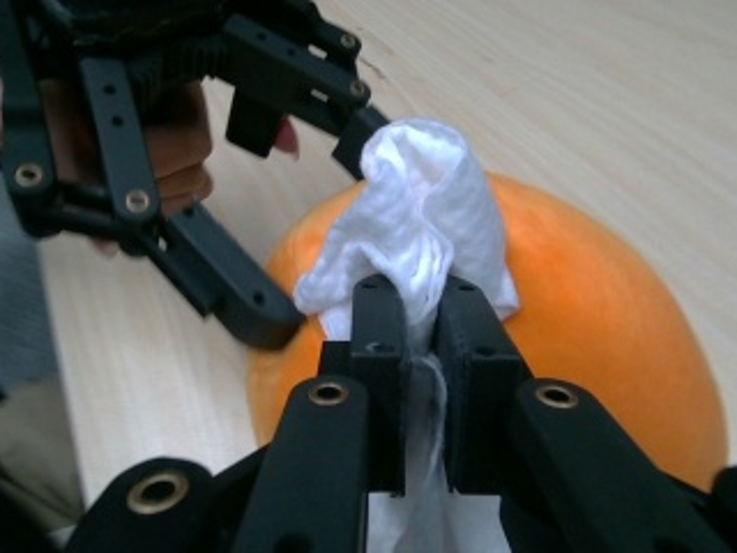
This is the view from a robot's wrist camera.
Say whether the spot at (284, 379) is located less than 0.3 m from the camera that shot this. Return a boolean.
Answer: True
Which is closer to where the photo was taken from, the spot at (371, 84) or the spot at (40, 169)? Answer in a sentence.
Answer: The spot at (40, 169) is the nearer one.
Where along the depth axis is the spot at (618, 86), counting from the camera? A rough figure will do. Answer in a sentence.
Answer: It's roughly 0.36 m from the lens.
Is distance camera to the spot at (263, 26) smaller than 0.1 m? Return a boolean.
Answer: False
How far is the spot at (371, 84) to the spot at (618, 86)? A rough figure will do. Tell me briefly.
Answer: Around 0.18 m.
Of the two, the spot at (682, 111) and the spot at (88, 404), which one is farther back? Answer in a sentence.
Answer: That's the spot at (682, 111).
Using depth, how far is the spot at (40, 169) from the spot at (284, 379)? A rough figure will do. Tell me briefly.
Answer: Best guess: 0.08 m.
